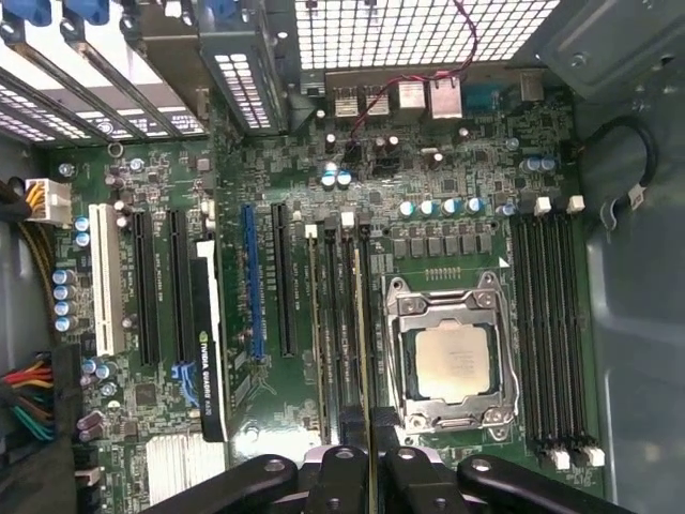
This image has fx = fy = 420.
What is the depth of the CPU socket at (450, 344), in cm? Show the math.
Physical size ≈ 8.3 cm
Edges: (447, 290), (455, 429)
Apparent size = sqrt((455 - 447)^2 + (429 - 290)^2) = 139 px
Depth = focal length * physical size / apparent size = 420 * 8.3 / 139 = 25.1 cm
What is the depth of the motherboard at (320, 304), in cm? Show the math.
Physical size ≈ 31.7 cm
Edges: (60, 317), (587, 292)
Apparent size = sqrt((587 - 60)^2 + (317 - 292)^2) = 528 px
Depth = focal length * physical size / apparent size = 420 * 31.7 / 528 = 25.2 cm
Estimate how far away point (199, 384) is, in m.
0.184
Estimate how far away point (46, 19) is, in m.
0.143
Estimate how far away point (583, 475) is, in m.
0.258
